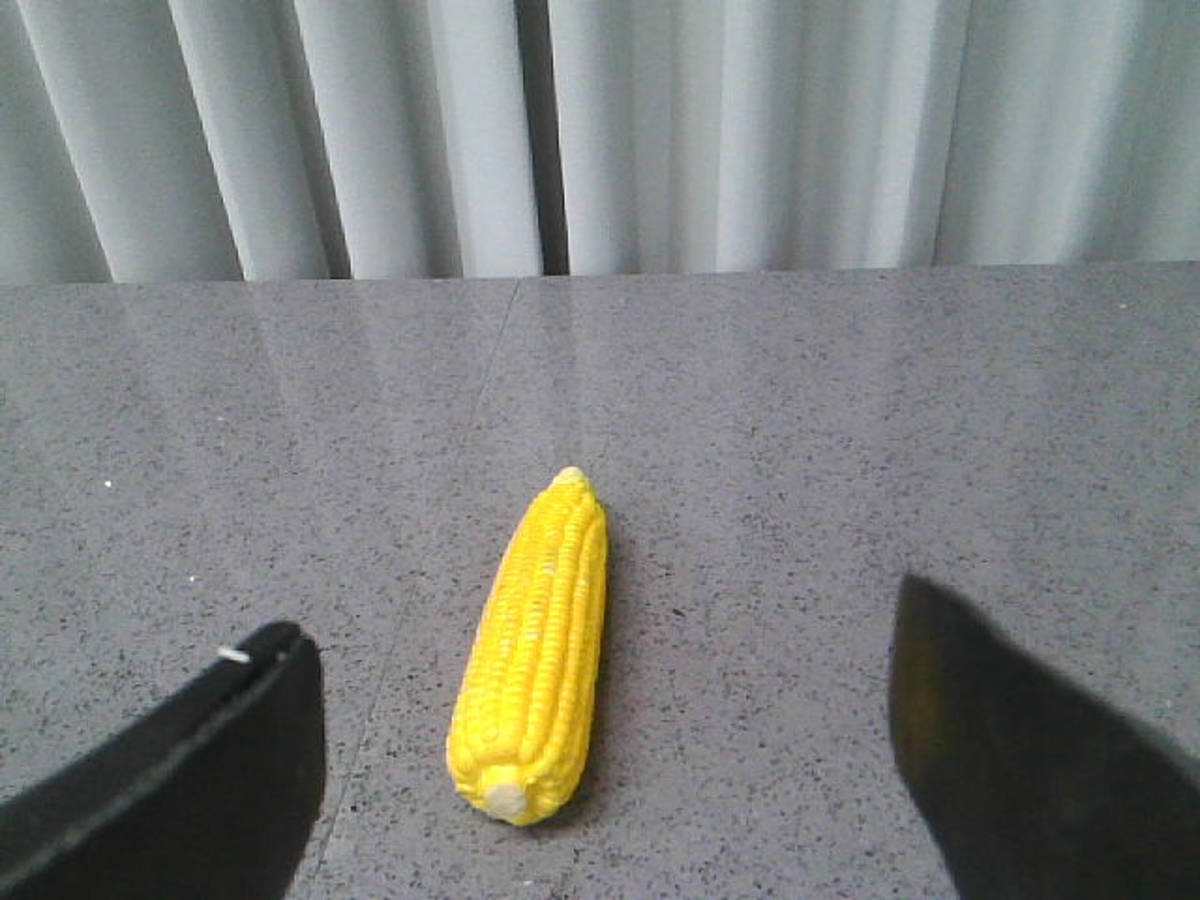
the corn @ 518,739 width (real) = 5 cm.
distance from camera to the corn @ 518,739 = 30 cm.
